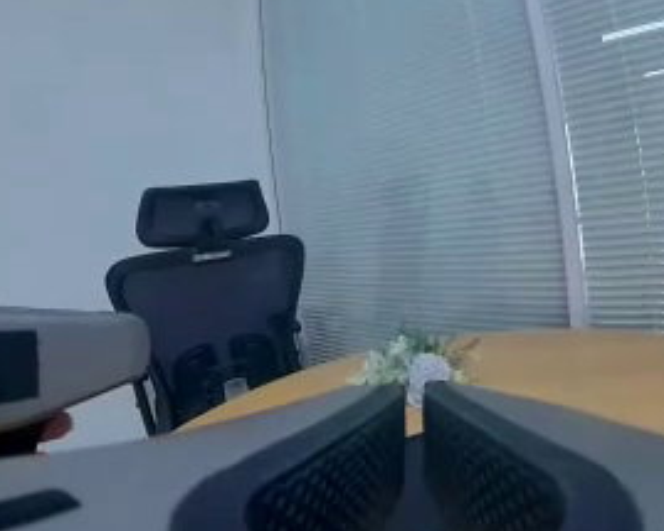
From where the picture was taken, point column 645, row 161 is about 52.4 centimeters away.
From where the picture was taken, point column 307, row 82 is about 117.3 centimeters away.
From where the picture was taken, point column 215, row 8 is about 139.6 centimeters away.
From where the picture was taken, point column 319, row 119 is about 116.2 centimeters away.
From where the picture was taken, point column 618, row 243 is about 59.7 centimeters away.
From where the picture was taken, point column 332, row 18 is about 103.9 centimeters away.
